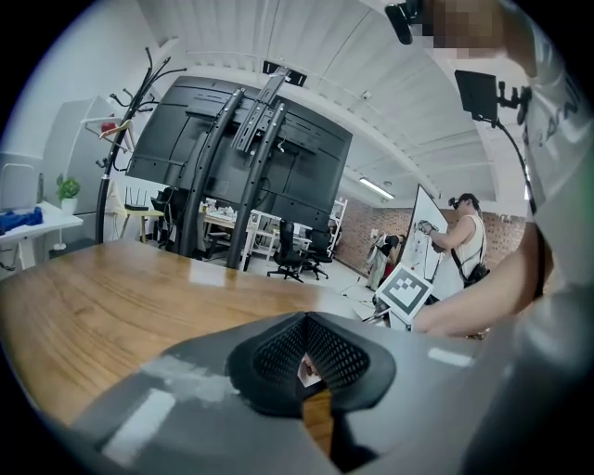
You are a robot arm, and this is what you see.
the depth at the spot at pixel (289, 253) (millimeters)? 2112 millimeters
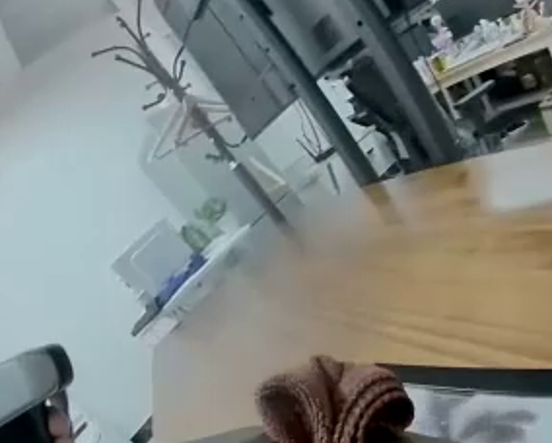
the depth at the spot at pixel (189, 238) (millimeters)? 1792 millimeters
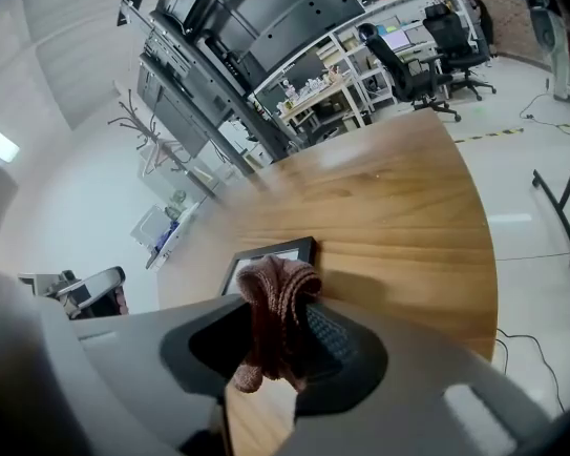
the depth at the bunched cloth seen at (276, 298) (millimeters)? 95 millimeters
